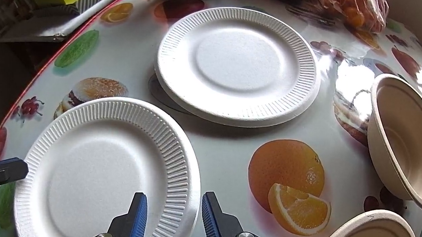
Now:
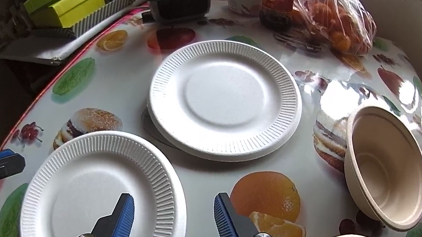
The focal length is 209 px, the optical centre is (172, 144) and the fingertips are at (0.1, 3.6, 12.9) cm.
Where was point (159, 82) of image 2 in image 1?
[167, 46]
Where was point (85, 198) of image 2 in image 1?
[86, 170]
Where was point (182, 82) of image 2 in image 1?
[193, 47]
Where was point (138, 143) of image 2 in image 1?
[146, 109]
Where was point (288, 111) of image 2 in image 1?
[307, 78]
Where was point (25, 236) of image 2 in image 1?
[19, 214]
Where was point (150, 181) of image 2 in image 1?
[160, 150]
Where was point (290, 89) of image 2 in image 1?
[307, 56]
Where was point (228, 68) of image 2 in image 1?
[240, 34]
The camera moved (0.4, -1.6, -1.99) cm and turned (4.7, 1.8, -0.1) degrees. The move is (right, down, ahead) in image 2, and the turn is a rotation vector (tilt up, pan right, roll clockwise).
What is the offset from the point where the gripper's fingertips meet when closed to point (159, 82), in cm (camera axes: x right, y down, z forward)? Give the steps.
In image 1: (167, 46)
Lens distortion: too large to triangulate
Depth by eye ≈ 23.6 cm
Right of the camera ≈ -1.5 cm
Down from the camera ≈ -7.3 cm
From the fingertips = (right, down, depth) - fingertips = (-1.5, -7.3, 23.6) - (0.1, 3.6, 12.9) = (-1.6, -10.9, 10.7) cm
Would the fingertips close on that exact spot? no
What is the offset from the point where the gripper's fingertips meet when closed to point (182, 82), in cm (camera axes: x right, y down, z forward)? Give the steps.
In image 1: (193, 47)
Lens distortion: too large to triangulate
Depth by eye ≈ 24.2 cm
Right of the camera ≈ 1.3 cm
Down from the camera ≈ -7.5 cm
From the fingertips = (right, down, depth) - fingertips = (1.3, -7.5, 24.2) - (0.1, 3.6, 12.9) = (1.2, -11.1, 11.3) cm
Would the fingertips close on that exact spot? no
